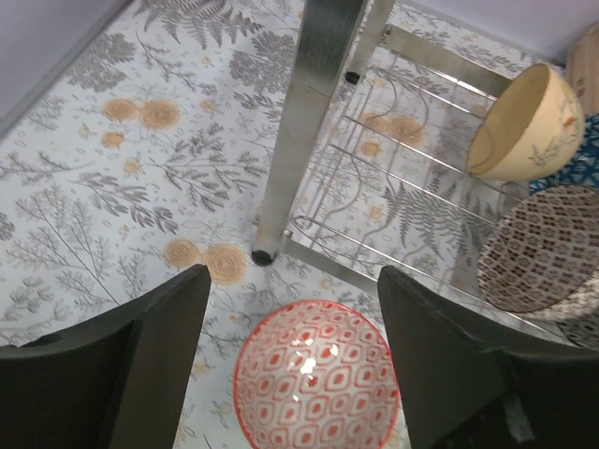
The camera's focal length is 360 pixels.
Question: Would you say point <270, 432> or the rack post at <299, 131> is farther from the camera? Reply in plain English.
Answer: As for point <270, 432> and the rack post at <299, 131>, the farther away is point <270, 432>.

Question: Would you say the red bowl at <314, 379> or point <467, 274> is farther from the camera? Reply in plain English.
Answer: As for the red bowl at <314, 379> and point <467, 274>, the farther away is point <467, 274>.

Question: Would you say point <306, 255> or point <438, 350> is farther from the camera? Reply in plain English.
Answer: As for point <306, 255> and point <438, 350>, the farther away is point <306, 255>.

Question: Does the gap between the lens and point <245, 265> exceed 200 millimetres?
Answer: yes

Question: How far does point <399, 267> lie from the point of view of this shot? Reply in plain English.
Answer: The image puts point <399, 267> at a depth of 361 millimetres.

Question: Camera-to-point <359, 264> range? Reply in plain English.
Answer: Point <359, 264> is at a depth of 355 millimetres.

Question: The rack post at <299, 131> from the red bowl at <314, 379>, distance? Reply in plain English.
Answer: Taking depth into account, the rack post at <299, 131> and the red bowl at <314, 379> are 208 millimetres apart.

